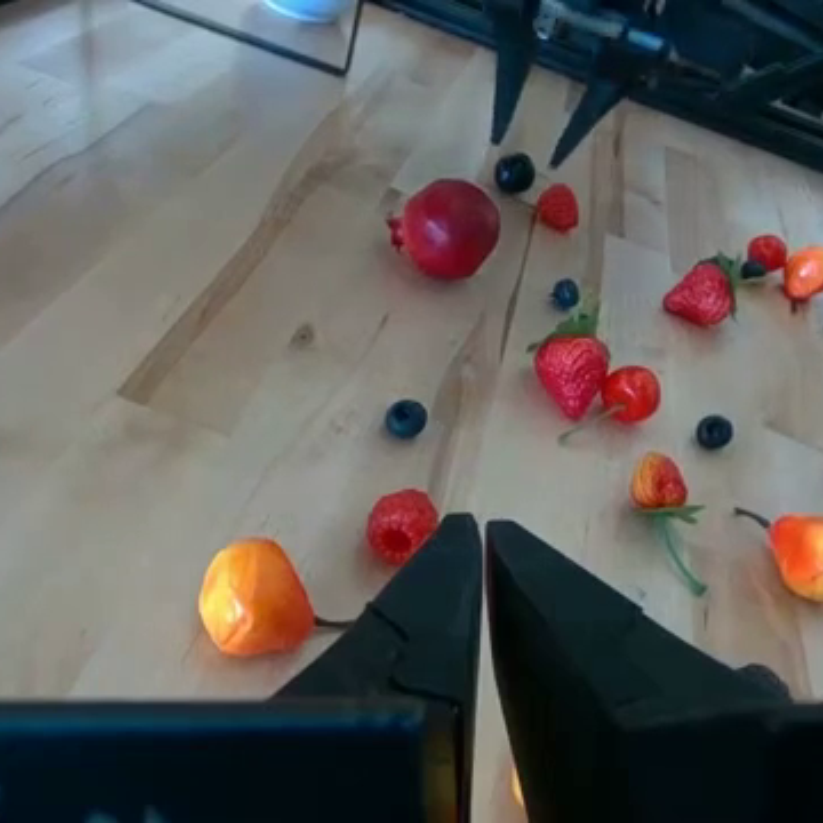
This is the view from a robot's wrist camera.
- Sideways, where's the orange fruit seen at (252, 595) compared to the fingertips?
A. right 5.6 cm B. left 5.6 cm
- B
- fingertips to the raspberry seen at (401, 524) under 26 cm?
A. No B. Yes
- B
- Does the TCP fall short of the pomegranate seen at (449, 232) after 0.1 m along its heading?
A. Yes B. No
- A
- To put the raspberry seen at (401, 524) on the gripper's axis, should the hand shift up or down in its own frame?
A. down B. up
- A
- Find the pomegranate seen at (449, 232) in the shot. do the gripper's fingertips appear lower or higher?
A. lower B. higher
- A
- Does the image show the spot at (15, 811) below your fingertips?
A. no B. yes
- B
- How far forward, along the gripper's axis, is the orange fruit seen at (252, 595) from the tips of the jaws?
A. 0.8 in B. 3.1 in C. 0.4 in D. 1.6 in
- B
